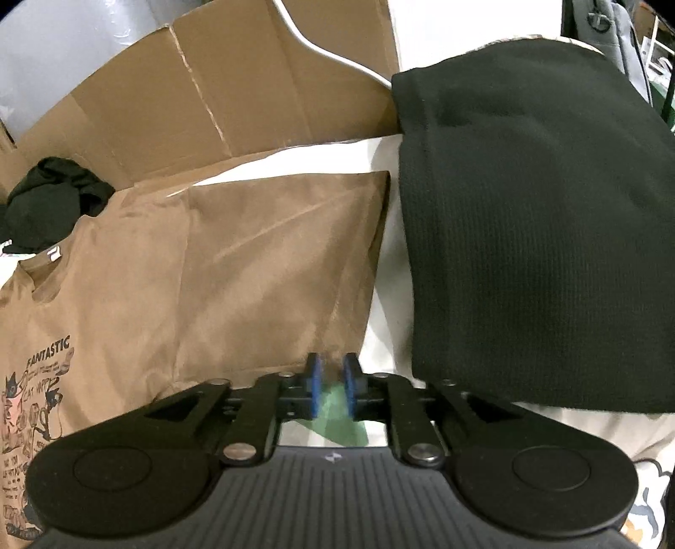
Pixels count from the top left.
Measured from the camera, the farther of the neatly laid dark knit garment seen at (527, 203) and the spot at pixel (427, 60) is the spot at pixel (427, 60).
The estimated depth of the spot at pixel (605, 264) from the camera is 10.8 centimetres.
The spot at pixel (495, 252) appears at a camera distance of 13.0 centimetres.
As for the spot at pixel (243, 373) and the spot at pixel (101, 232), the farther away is the spot at pixel (101, 232).
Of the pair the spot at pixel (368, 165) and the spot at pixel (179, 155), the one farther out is the spot at pixel (179, 155).
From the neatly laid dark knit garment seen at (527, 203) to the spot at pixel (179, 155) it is 44.1 centimetres.
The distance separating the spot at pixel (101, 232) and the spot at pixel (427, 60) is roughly 44.4 centimetres.
